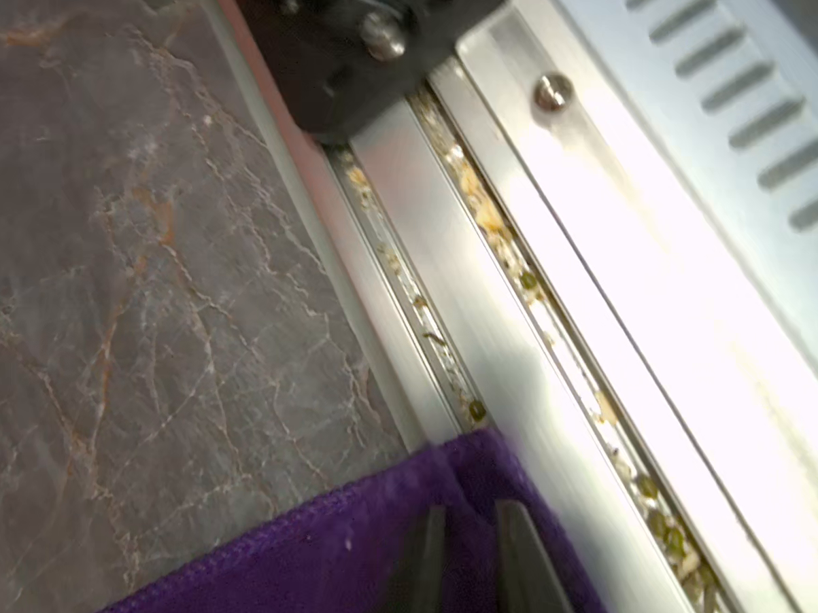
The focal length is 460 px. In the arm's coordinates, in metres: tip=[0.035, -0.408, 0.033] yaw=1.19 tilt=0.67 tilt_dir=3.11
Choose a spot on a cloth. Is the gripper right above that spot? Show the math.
Cloth: at (264, 608)
Going straight down, the gripper lands at: (492, 495)
Offset right in the picture ≈ -0.065 m
Offset up in the picture ≈ -0.032 m
Picture right, in the arm's axes = (cos(yaw), sin(yaw)) = (cos(1.19), sin(1.19)) = (0.372, 0.928)
Picture up, in the arm's axes = (-sin(yaw), cos(yaw)) = (-0.928, 0.372)
Move = offset right · picture right + offset up · picture up = -0.065 · (0.372, 0.928) + (-0.032) · (-0.928, 0.372) = (0.006, -0.072) m
New position = tip + move = (0.035, -0.408) + (0.006, -0.072) = (0.041, -0.480) m
Distance to move = √(0.006² + (-0.072)²) = 0.072 m
Lined up (within 0.02 m)? 0.072 ≥ 0.02, so no
